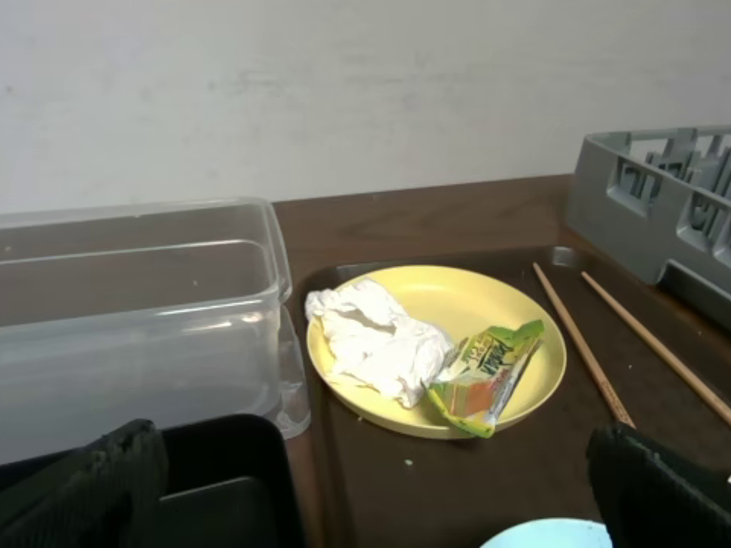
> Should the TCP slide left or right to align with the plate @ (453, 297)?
right
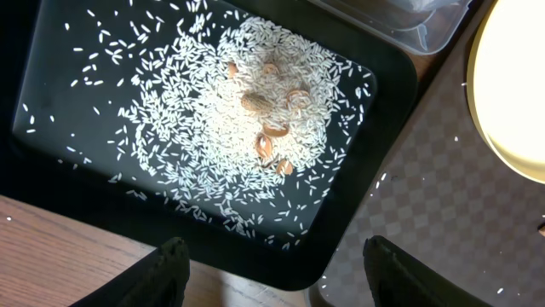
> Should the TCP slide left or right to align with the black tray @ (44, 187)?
left
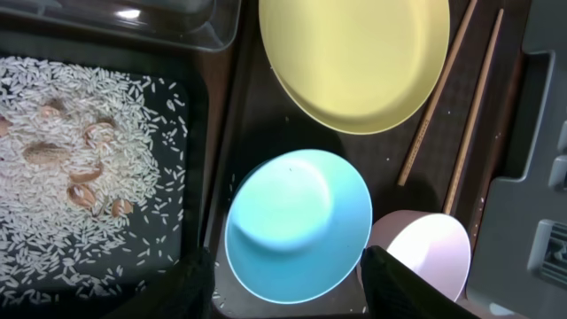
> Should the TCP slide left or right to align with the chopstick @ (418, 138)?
right
